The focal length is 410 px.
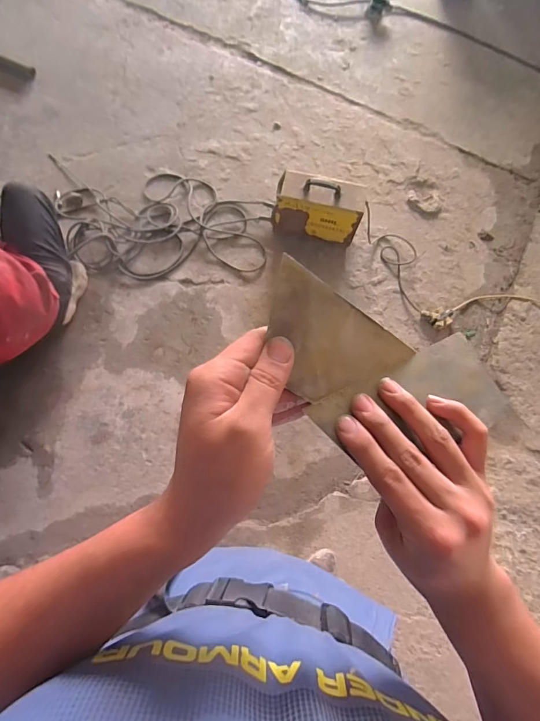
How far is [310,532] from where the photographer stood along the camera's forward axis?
4.916 feet

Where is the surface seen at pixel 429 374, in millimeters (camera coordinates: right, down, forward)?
(122, 11, 312)

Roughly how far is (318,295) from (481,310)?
186.0 cm

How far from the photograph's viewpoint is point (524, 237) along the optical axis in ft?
6.730

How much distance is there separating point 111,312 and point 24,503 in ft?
2.639

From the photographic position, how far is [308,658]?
0.294 meters

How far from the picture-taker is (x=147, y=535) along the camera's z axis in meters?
0.242

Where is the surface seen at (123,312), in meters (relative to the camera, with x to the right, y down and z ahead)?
(-0.634, -0.209, 1.769)

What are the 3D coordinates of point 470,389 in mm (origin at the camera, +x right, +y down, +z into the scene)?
(152, 22, 309)

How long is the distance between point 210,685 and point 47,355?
168.8 cm

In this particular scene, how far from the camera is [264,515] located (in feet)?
5.054

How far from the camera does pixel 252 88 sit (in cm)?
227.2

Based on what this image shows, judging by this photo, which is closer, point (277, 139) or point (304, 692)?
point (304, 692)

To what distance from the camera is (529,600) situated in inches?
59.85

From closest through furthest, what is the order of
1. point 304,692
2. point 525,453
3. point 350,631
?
point 304,692, point 350,631, point 525,453

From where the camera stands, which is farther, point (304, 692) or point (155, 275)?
point (155, 275)

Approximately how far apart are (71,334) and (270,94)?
169.3 centimetres

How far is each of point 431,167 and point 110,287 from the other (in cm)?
175.9

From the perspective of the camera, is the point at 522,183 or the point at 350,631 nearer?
the point at 350,631

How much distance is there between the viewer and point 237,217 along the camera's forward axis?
1958 millimetres

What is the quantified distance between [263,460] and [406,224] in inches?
79.92

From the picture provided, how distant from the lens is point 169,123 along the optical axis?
7.057 ft

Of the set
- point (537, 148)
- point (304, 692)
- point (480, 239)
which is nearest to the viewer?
point (304, 692)
